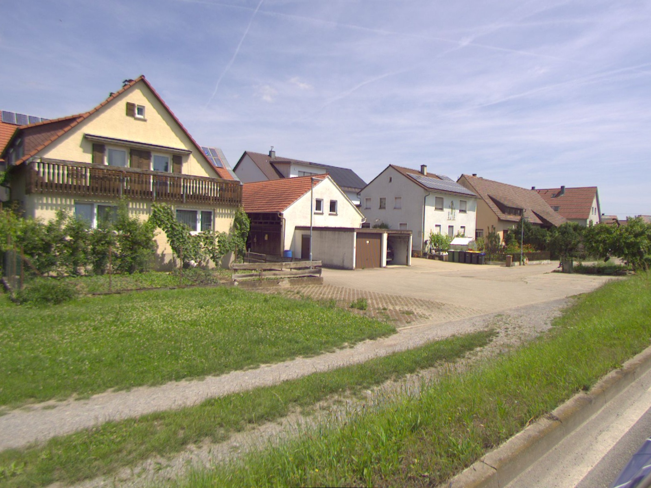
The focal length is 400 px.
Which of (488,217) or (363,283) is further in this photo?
(488,217)

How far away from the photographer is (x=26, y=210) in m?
18.1

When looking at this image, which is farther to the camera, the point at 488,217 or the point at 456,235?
the point at 488,217

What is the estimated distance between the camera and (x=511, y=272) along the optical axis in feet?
85.9

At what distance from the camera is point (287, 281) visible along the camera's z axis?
50.7 ft

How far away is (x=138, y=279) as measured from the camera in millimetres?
14609

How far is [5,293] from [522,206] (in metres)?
56.2

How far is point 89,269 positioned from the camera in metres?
15.9

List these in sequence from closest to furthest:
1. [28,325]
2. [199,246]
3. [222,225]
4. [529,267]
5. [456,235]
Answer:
[28,325], [199,246], [222,225], [529,267], [456,235]

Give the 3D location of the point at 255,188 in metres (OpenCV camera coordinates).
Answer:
(-6.34, -4.86, 36.75)

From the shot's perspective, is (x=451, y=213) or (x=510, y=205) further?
(x=510, y=205)

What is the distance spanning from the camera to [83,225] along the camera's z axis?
50.6 feet

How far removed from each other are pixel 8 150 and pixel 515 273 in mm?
31449

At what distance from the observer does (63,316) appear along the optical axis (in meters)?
8.32

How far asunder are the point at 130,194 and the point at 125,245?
2.61m

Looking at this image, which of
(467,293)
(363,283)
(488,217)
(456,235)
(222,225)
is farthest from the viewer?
(488,217)

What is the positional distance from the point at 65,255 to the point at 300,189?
17.7m

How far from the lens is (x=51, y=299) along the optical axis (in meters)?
9.88

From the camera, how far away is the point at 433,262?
115 feet

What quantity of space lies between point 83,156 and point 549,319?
1980cm

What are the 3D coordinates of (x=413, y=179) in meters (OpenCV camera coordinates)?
(8.88, -6.24, 40.36)

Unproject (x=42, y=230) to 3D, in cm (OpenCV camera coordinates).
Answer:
(-1084, -49, 1573)

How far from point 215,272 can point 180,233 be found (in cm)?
239
